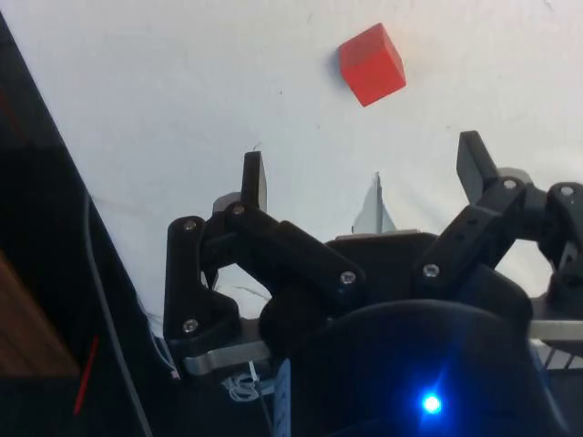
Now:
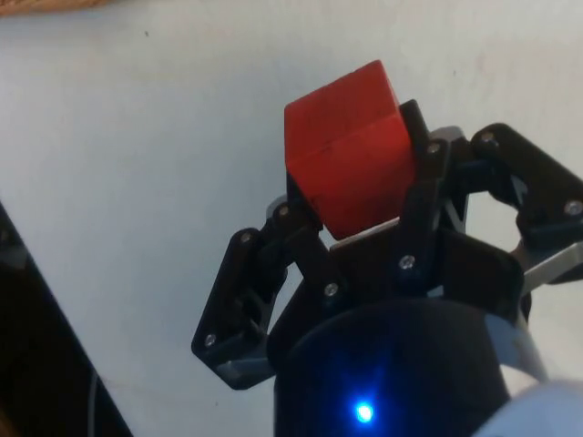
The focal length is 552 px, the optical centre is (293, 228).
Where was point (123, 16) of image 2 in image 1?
out of view
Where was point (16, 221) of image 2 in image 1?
[49, 100]
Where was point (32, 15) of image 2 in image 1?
out of view
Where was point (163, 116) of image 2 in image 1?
[179, 22]
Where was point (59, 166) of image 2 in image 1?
[90, 57]
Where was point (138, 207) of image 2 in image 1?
[151, 92]
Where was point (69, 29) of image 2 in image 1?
out of view
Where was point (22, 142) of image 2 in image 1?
[61, 36]
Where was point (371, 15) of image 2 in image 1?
out of view
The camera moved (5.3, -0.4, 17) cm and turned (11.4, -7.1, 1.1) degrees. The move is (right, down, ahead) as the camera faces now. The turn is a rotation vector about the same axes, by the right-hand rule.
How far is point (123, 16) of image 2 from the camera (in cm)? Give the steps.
In image 1: out of view, so can't triangulate
Depth ≈ 37.7 cm
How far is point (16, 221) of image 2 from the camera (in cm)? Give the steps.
In image 1: (49, 100)
Lens distortion: small
Corrected for the turn = (49, 100) rotated by (-11.4, 7.1, -1.1) degrees = (131, 219)
Shift in x = 131 - 16 = 115 px
Pixels from centre = 131 - 293 = -162 px
Depth = (focal length · move right - pixels from centre · move ahead) / shift = (552 · 5.3 - (-162) · 17) / 115 = (2925.6 - (-2754)) / 115 = 5679.6 / 115 = 49.4 cm
